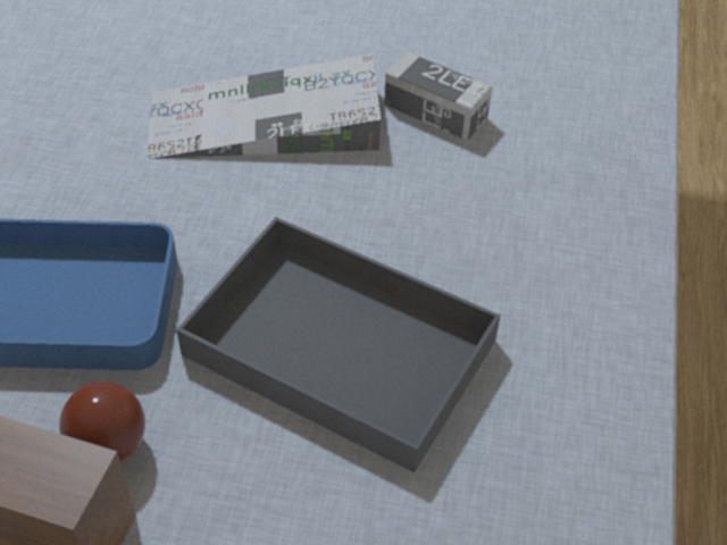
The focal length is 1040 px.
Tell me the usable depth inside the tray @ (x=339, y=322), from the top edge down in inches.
0.8

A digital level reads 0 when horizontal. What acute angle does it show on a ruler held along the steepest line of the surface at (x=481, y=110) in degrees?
90

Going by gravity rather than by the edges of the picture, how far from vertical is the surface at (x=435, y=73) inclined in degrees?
90

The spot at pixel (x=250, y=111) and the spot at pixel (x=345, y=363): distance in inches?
7.8

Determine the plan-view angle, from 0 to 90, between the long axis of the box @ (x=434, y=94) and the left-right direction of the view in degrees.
33

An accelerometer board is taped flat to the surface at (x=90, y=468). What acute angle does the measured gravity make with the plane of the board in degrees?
90

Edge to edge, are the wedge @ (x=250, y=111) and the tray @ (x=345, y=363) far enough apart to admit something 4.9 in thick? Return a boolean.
False

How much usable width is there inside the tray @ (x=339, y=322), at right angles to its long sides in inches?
3.5

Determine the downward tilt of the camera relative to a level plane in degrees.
49

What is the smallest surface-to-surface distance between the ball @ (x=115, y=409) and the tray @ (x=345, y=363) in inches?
1.7

